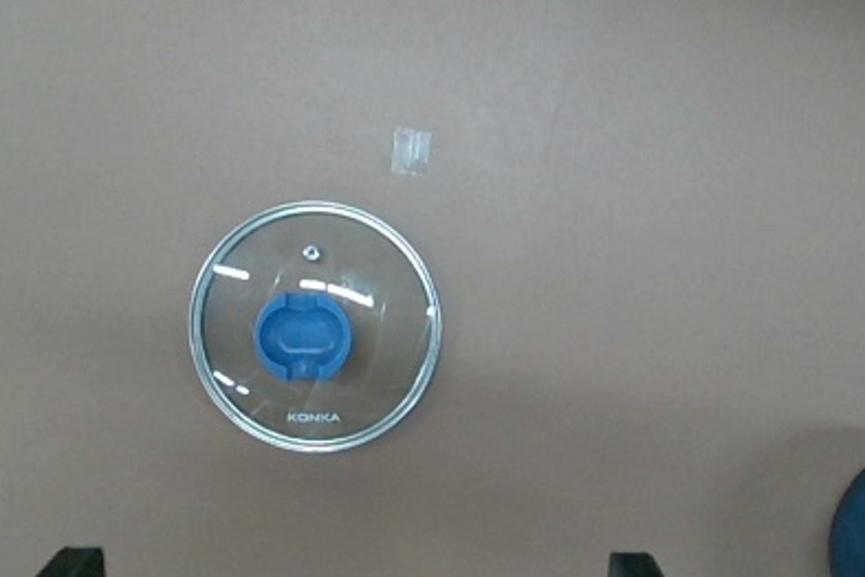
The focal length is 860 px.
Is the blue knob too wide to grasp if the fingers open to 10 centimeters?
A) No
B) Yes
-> A
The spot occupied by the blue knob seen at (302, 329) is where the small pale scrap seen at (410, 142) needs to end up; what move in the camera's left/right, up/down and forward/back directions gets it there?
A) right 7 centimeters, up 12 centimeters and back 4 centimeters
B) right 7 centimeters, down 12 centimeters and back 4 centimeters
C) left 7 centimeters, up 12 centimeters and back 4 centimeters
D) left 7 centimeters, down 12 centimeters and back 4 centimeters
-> D
